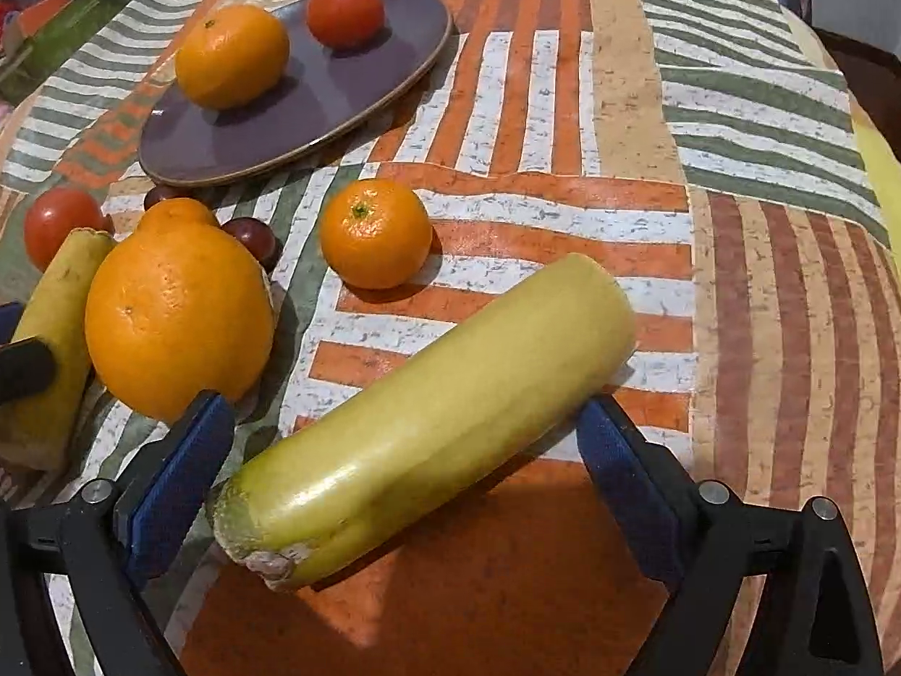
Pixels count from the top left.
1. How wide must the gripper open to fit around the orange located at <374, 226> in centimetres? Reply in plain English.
Best guess: 3.3 cm.
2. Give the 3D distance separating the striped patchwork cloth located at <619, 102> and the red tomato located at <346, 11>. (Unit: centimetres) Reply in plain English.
~15.3 cm
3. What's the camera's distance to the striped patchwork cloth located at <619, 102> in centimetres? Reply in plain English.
Estimated at 17.4 cm.
